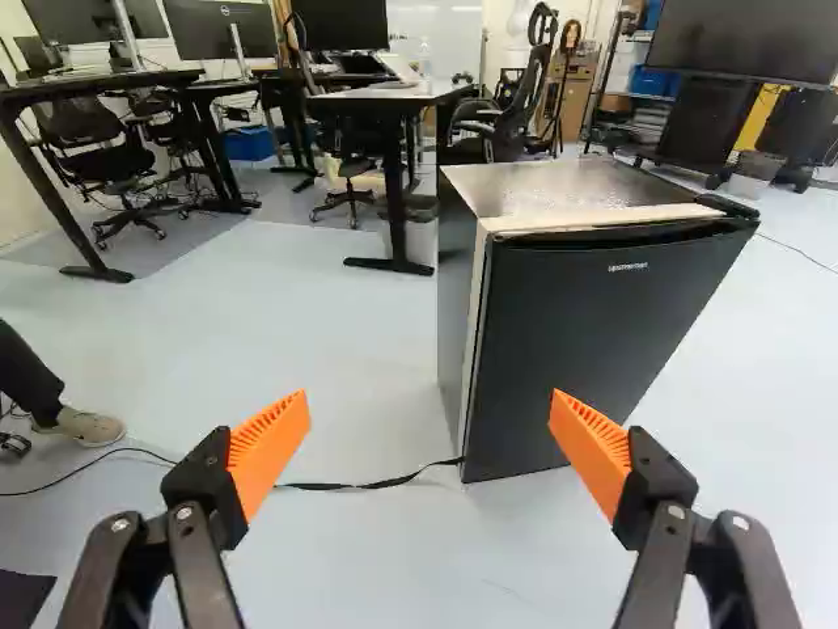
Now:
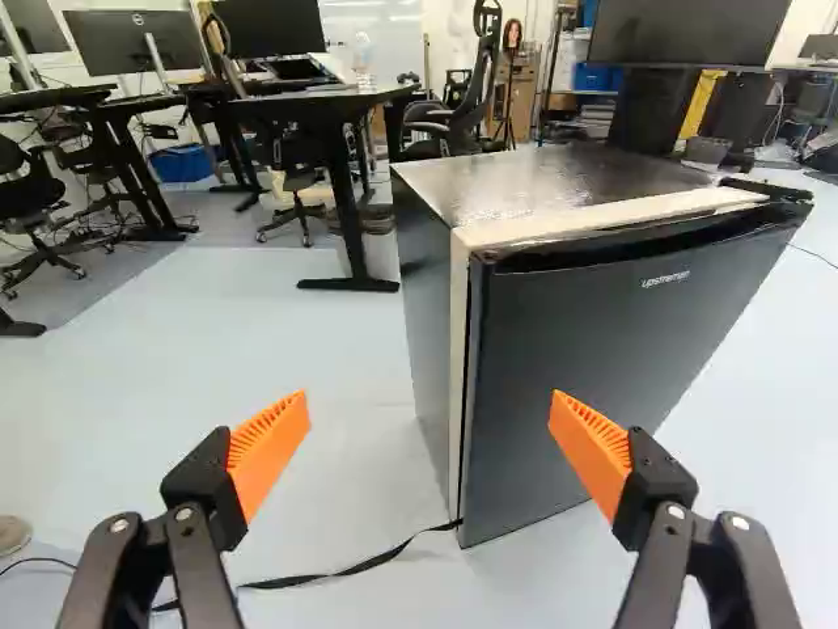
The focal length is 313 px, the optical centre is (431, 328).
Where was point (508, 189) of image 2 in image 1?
[529, 192]
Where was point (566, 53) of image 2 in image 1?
[624, 55]
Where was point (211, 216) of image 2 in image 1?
[271, 194]
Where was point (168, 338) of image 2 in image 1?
[233, 296]
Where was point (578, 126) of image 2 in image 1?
[629, 129]
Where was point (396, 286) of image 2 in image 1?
[431, 270]
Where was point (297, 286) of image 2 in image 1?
[343, 262]
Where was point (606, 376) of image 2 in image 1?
[590, 342]
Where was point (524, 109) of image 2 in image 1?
[577, 108]
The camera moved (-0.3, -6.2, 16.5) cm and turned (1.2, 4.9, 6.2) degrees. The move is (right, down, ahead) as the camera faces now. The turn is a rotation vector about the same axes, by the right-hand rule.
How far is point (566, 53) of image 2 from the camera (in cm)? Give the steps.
Match in image 1: (624, 55)
Lens distortion: small
Corrected for the turn = (624, 55) rotated by (-1.2, -4.9, -6.2) degrees = (558, 61)
Parallax in x = 558 - 566 = -8 px, too small to triangulate
Estimated depth: about 404.1 cm
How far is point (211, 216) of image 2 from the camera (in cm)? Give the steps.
Match in image 1: (271, 194)
Lens distortion: small
Corrected for the turn = (271, 194) rotated by (-1.2, -4.9, -6.2) degrees = (223, 215)
Parallax in x = 223 - 211 = 12 px
Pixels from centre = 223 - 431 = -208 px
Depth = (focal length * move right - pixels from centre * move ahead) / parallax = (313 * (-0.3) - (-208) * 16.5) / 12 = (-93.9 - (-3432)) / 12 = 3338.1 / 12 = 278.2 cm
